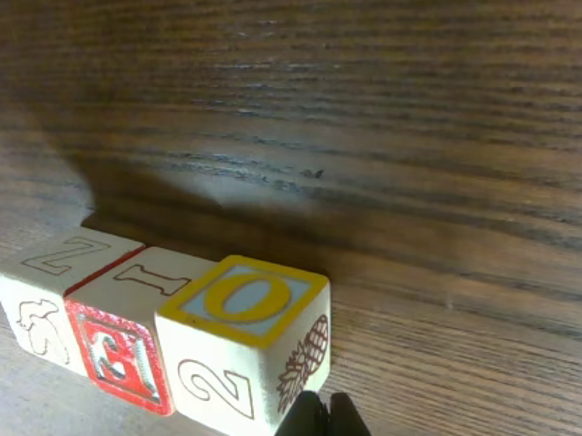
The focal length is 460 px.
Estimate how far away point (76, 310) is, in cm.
11.1
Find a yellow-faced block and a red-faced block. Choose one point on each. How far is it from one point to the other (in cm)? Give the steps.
Yellow-faced block: pixel (246, 320), depth ≈ 9.6 cm
Red-faced block: pixel (111, 306), depth ≈ 10.7 cm
Difference in the image plane ≈ 3.4 cm
Depth difference = 10.7 - 9.6 = 1.1 cm
Distance = √(difference in the image plane² + depth difference²) = √(3.4² + 1.1²) = 3.6 cm
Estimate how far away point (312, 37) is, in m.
0.089
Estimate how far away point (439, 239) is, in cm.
9.5
